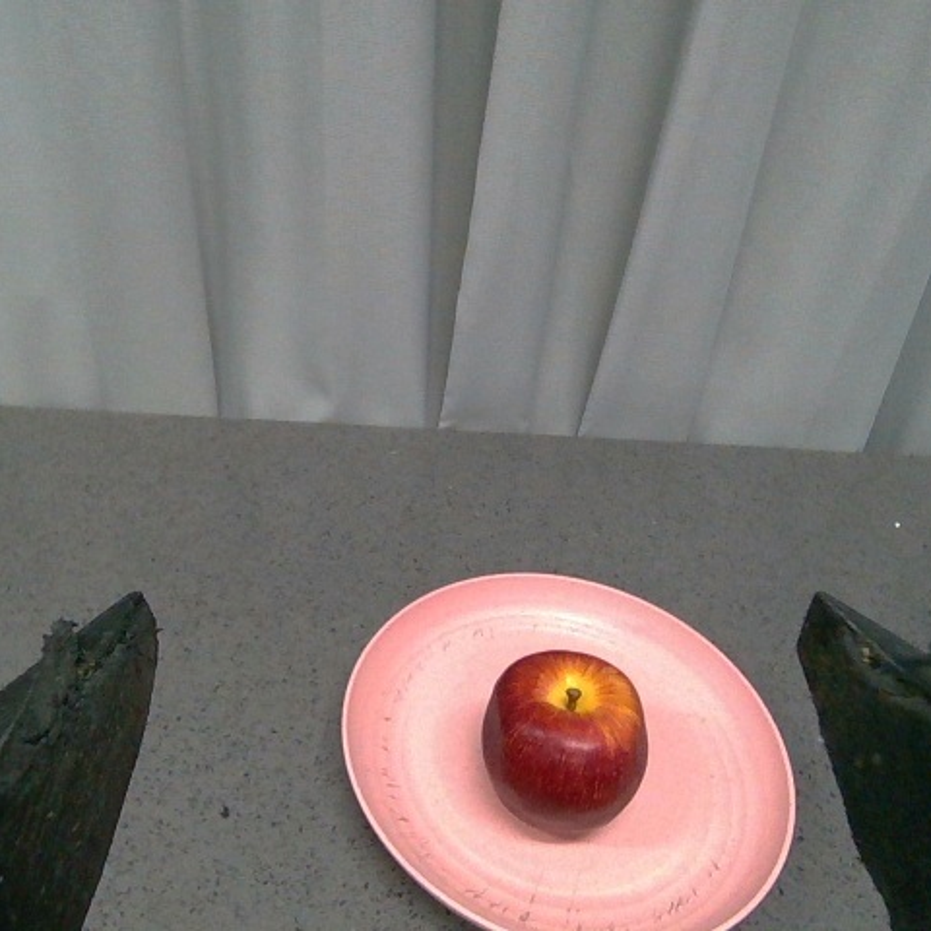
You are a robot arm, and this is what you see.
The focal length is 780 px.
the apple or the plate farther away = plate
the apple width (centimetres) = 7.4
